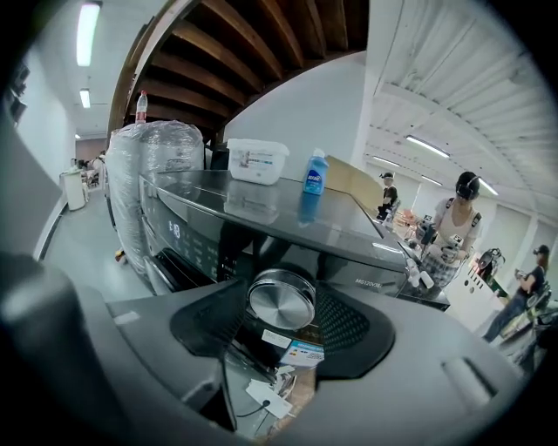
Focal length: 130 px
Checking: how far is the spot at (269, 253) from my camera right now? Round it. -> 11 centimeters
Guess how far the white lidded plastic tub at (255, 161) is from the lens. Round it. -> 31 centimeters
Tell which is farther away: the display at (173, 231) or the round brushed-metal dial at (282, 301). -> the display
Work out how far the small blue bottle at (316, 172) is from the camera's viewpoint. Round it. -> 31 centimeters
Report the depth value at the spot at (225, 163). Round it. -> 112 centimeters
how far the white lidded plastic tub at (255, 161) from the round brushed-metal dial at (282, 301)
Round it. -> 31 centimeters
